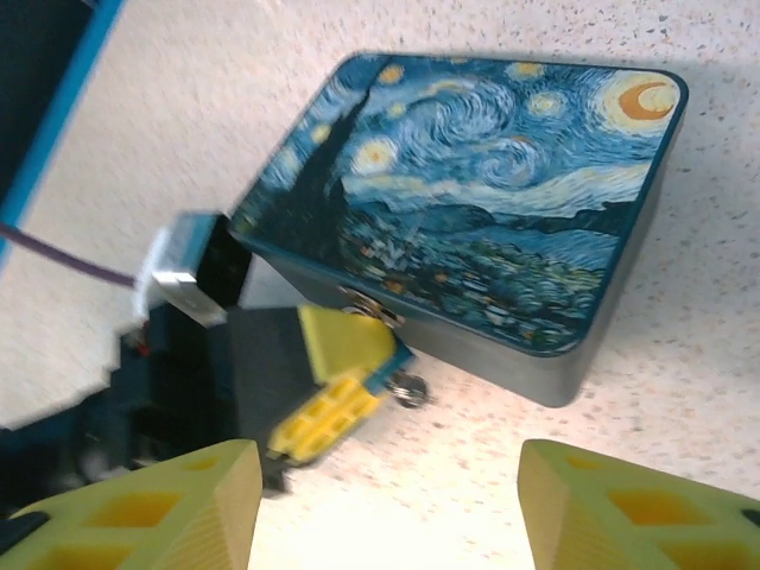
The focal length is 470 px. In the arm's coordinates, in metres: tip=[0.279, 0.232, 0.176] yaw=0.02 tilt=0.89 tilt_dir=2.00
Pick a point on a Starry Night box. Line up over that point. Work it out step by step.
Starry Night box: at (468, 196)
Going straight down, the gripper lands at: (532, 453)
Gap right in the image: about 0.001 m
Gap up in the image: about 0.099 m
Image right, in the arm's axes = (cos(yaw), sin(yaw)) = (cos(0.02), sin(0.02)) = (1.000, 0.020)
Image up, in the arm's axes = (-sin(yaw), cos(yaw)) = (-0.020, 1.000)
Move = gap right * image right + gap up * image up = 0.001 * (1.000, 0.020) + 0.099 * (-0.020, 1.000) = (-0.001, 0.099) m
Goal = tip + move = (0.279, 0.232) + (-0.001, 0.099) = (0.278, 0.331) m
Length of the move = sqrt((-0.001)^2 + 0.099^2) = 0.099 m
Lined up to begin with (within 0.02 m)? 0.099 >= 0.02, so no
